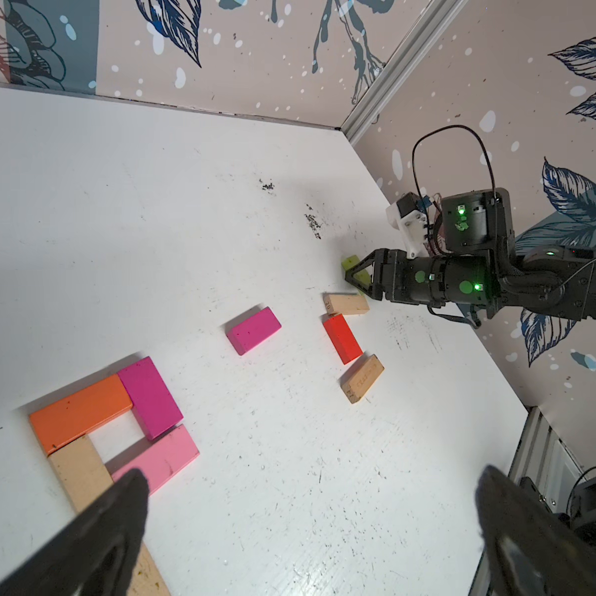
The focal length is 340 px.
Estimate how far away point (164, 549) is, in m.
0.251
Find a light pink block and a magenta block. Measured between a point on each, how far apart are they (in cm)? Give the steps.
Light pink block: at (168, 456), depth ≈ 26.8 cm
Magenta block: at (158, 414), depth ≈ 27.7 cm
Difference across the image ≈ 3.0 cm
Depth difference = 27.7 − 26.8 = 0.9 cm
Total distance = √(difference across the image² + depth difference²) = √(3.0² + 0.9²) = 3.1 cm
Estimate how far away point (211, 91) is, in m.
0.549
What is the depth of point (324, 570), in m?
0.309
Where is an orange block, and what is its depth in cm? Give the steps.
Location: (72, 416)
Edge pixels: (71, 395), (91, 431)
Size in the image = √((91 − 71)² + (431 − 395)²) = 41 px
Actual size ≈ 2.9 cm
Distance = focal length × actual size ÷ size in the image = 340 × 2.9 ÷ 41 = 24.0 cm
